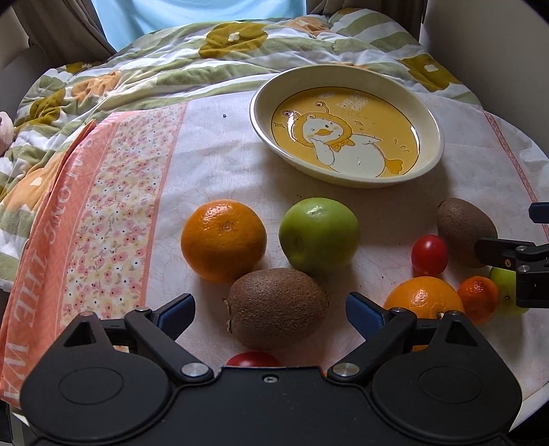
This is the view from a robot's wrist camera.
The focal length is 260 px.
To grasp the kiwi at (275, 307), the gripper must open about 6 centimeters.
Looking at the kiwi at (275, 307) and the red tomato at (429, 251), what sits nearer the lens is the kiwi.
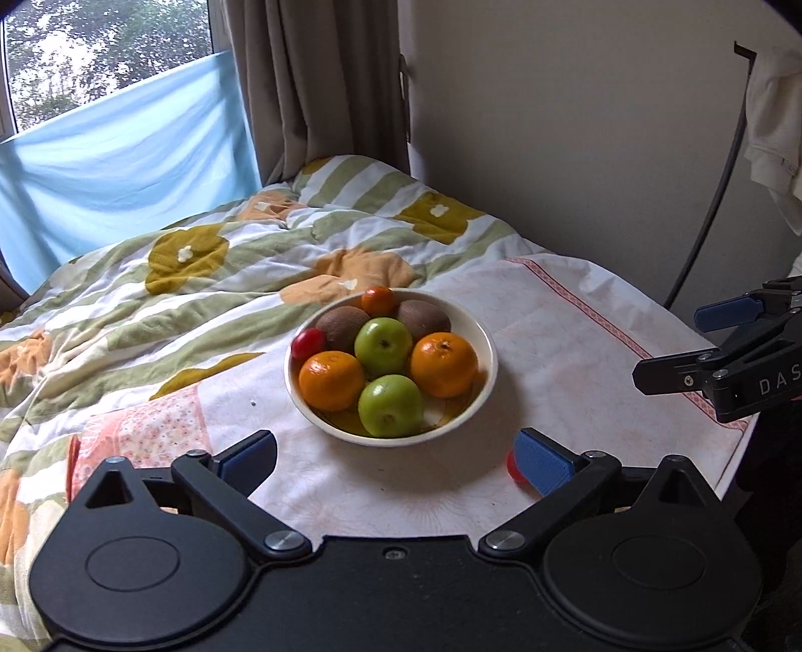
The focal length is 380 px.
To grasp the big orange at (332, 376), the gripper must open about 6 centimeters.
